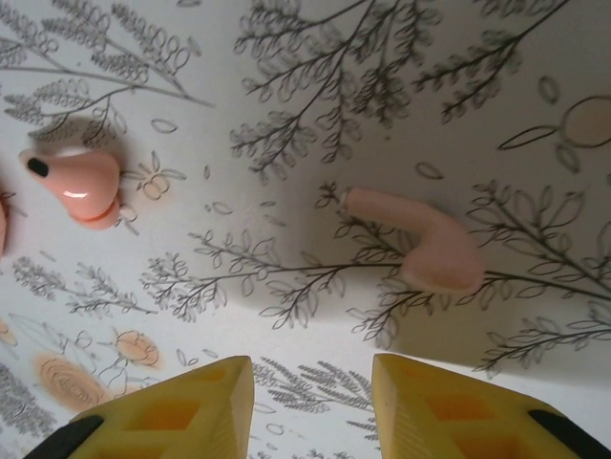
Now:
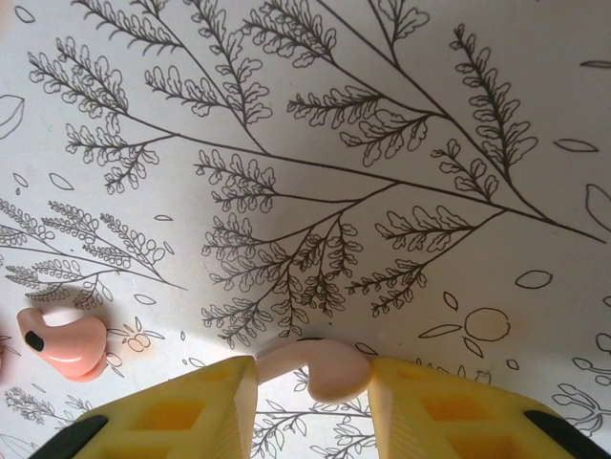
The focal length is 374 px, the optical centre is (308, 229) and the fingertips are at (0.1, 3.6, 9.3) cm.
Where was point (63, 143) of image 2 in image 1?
out of view
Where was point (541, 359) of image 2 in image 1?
out of view
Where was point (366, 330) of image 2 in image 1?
[432, 144]
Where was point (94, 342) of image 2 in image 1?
[106, 178]
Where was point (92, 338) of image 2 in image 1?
[104, 172]
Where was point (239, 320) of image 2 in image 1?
[275, 143]
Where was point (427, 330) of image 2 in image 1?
[510, 137]
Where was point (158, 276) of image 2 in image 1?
[181, 91]
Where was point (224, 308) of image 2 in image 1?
[258, 128]
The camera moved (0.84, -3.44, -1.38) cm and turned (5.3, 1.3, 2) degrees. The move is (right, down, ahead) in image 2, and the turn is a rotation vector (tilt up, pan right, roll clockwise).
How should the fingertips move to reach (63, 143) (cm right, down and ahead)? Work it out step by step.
In image 1: out of view, so can't triangulate
Depth ≈ 8.9 cm
Right of the camera = (x − centre x) × depth ÷ focal length = (63 − 308) × 8.9 ÷ 374 = -5.8 cm
Down from the camera = (y − centre y) × depth ÷ focal length = (143 − 229) × 8.9 ÷ 374 = -2.0 cm
From the fingertips = (right, down, depth) − fingertips = (-5.8, -2.0, 8.9) − (0.1, 3.6, 9.3) = (-5.9, -5.6, -0.4) cm
Would the fingertips close on that exact spot? no
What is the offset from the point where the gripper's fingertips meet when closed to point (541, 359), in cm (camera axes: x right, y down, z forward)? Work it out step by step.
In image 1: out of view, so can't triangulate
Depth ≈ 8.0 cm
Right of the camera = (x − centre x) × depth ÷ focal length = (541 − 308) × 8.0 ÷ 374 = 5.0 cm
Down from the camera = (y − centre y) × depth ÷ focal length = (359 − 229) × 8.0 ÷ 374 = 2.8 cm
From the fingertips = (right, down, depth) − fingertips = (5.0, 2.8, 8.0) − (0.1, 3.6, 9.3) = (4.9, -0.8, -1.3) cm
Would the fingertips close on that exact spot? maybe
